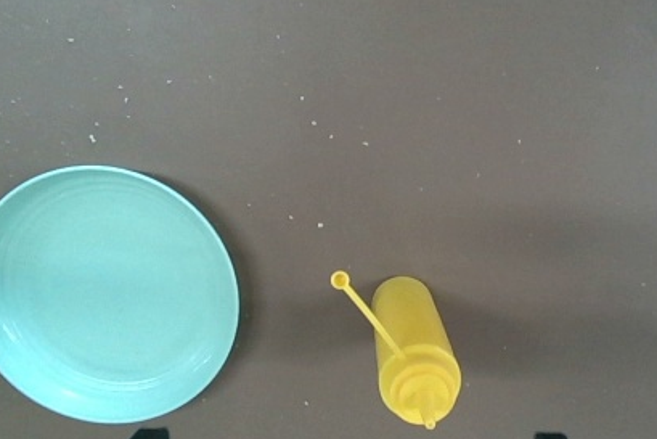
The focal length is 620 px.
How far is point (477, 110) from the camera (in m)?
0.464
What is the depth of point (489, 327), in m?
0.498
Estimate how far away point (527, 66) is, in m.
0.460
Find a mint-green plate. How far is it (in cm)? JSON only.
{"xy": [103, 285], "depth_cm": 47.3}
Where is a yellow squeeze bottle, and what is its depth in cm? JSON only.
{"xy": [418, 369], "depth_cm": 34.3}
